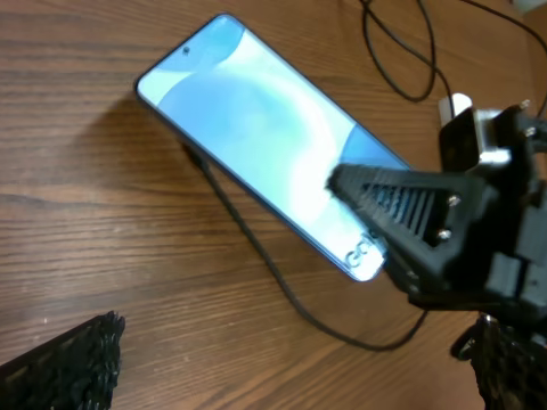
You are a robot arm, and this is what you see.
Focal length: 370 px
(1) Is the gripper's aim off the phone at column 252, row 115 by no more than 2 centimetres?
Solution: No
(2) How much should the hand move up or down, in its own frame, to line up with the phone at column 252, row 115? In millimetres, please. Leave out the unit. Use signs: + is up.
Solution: 29
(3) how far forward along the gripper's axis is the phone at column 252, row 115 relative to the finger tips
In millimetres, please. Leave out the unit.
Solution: 127
